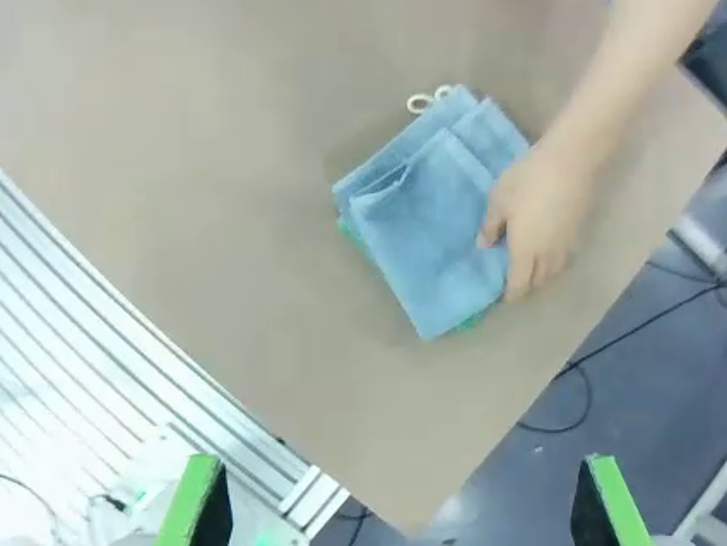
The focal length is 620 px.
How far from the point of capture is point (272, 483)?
2.442 ft

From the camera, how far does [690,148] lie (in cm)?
62.5

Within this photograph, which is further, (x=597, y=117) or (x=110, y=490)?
(x=110, y=490)

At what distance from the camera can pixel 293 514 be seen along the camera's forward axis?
742 millimetres

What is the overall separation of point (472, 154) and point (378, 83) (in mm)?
127

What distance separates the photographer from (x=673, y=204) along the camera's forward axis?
24.52 inches

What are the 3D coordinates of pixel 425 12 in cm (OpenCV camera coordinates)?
(6.4, -28.3, 63.0)

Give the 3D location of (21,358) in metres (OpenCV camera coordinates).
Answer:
(-0.470, 0.113, 0.752)

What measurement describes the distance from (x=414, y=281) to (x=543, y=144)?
178 millimetres

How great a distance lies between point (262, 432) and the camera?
29.52 inches

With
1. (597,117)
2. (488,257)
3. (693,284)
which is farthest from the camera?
(693,284)

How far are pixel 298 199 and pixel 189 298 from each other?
15.1 centimetres

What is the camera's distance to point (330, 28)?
0.629 meters

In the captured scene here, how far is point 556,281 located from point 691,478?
4.170 feet

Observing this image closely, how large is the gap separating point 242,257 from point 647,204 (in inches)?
17.18

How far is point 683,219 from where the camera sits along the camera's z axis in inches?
58.66

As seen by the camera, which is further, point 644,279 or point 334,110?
point 644,279

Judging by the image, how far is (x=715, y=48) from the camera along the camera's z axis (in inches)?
43.45

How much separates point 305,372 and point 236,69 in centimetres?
32.6

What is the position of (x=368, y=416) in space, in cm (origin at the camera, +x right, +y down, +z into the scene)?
(0.4, 14.5, 61.3)

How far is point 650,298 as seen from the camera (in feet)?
4.984

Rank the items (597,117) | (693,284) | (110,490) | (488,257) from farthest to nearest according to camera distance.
1. (693,284)
2. (110,490)
3. (488,257)
4. (597,117)

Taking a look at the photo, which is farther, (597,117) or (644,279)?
(644,279)
